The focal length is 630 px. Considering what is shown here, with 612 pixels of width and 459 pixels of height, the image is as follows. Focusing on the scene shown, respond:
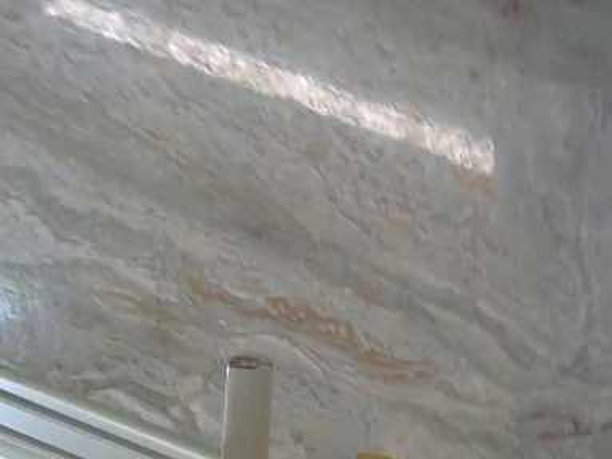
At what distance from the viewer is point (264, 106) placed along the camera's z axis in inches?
5.89

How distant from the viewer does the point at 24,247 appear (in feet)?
0.658

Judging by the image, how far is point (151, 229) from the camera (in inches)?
7.18

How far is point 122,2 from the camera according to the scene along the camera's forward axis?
14.3 centimetres

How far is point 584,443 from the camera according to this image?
0.631 ft

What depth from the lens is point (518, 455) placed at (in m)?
0.203

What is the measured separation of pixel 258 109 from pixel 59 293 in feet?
0.351

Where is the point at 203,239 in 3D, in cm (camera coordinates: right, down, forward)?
(-3.0, 0.3, 18.0)

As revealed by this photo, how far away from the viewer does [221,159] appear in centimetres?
16.2

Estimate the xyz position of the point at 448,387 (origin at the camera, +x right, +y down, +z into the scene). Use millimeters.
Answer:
(44, 49, 192)

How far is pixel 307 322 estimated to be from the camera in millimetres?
189

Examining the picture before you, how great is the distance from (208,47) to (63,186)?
67 millimetres

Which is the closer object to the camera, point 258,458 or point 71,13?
point 258,458

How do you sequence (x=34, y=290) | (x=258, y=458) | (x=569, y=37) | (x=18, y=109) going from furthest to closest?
(x=34, y=290) → (x=18, y=109) → (x=569, y=37) → (x=258, y=458)

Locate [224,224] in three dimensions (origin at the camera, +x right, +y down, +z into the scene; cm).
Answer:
(-2.3, -0.1, 17.5)

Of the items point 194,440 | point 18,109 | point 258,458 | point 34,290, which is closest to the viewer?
point 258,458

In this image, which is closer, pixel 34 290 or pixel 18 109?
pixel 18 109

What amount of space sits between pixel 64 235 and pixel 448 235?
0.116 meters

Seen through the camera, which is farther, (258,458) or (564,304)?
(564,304)

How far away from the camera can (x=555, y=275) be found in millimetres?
159

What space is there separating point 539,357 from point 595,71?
8.4 centimetres

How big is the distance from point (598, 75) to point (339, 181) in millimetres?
61

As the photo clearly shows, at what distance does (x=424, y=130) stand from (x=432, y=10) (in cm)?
2.7
